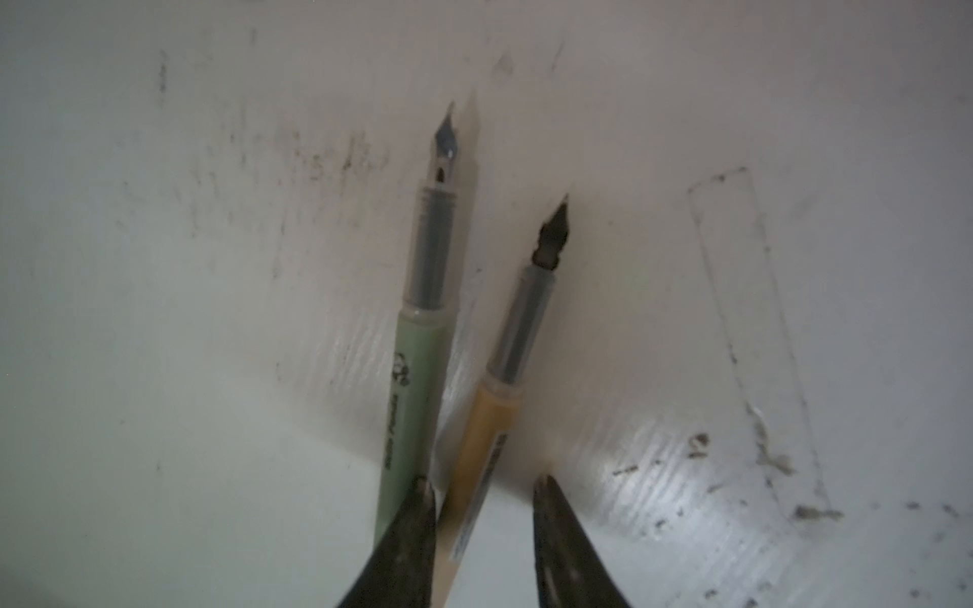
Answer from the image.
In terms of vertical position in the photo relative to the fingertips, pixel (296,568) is further down.
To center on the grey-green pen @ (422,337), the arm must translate left.
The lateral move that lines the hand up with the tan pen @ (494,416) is 0.2cm to the right.
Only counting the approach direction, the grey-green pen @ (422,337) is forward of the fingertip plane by 1.0cm.
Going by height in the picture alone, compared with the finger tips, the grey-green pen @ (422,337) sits higher.
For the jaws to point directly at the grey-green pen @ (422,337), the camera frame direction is up.
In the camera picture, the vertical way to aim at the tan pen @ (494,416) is up.
